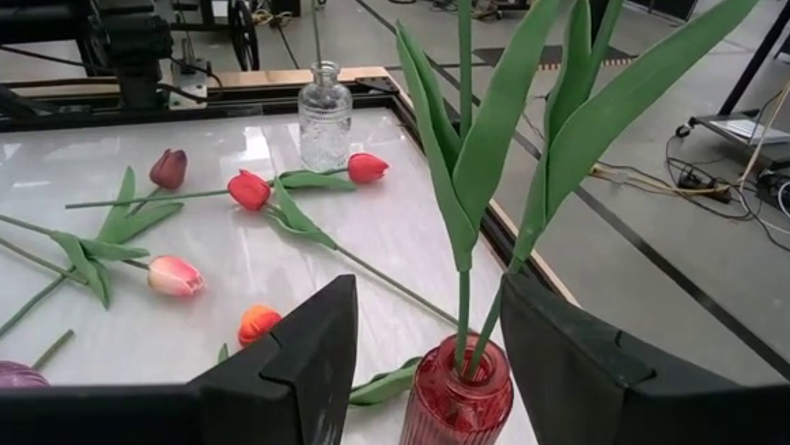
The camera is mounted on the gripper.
Does nudging the red vase on its right side, as the camera sees it, move it closer or farther, relative to the pink tulip at pixel <174, 278>? -> closer
In image coordinates where y increases downward, which object has the smaller y value: the red vase or the red tulip at pixel <248, 188>? -> the red tulip
Which of the red vase or the red tulip at pixel <248, 188> would a ball rolled straight from the camera at constant speed hit first, if aimed at each in turn? -> the red vase
If air were blown at the red tulip at pixel <248, 188> from the photo's middle outward, which way would the red tulip at pixel <248, 188> be pushed, right or left? -> left
In the camera's view, should the gripper head right or left to get from the pink tulip at pixel <174, 278> to the red vase? -> right
